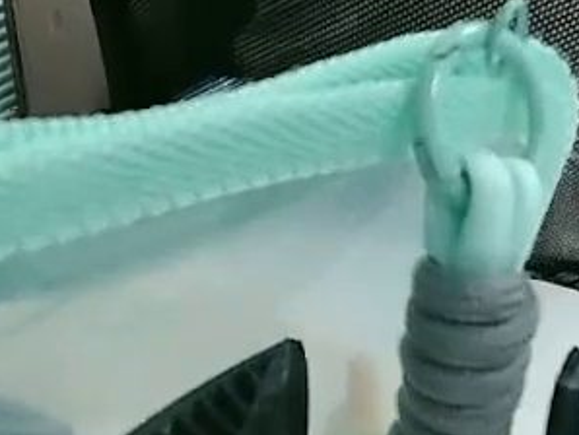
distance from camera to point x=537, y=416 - 15.2 inches
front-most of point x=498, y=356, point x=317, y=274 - point x=498, y=356
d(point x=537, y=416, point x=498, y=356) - 10.8 inches
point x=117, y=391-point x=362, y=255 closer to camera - point x=117, y=391
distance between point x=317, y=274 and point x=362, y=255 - 1.4 inches
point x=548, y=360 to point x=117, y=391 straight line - 8.1 inches
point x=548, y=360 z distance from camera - 16.6 inches
